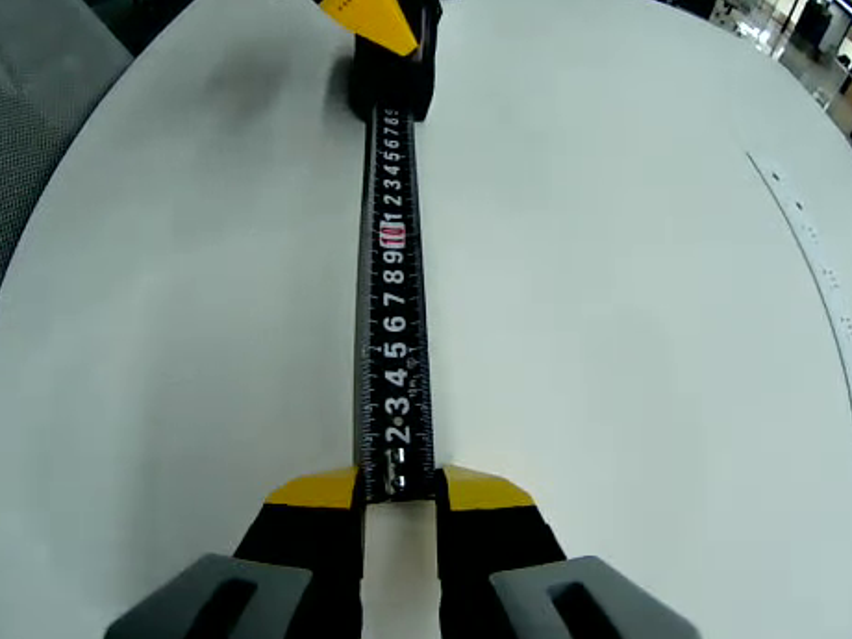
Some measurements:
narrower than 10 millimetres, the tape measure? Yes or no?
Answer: No.
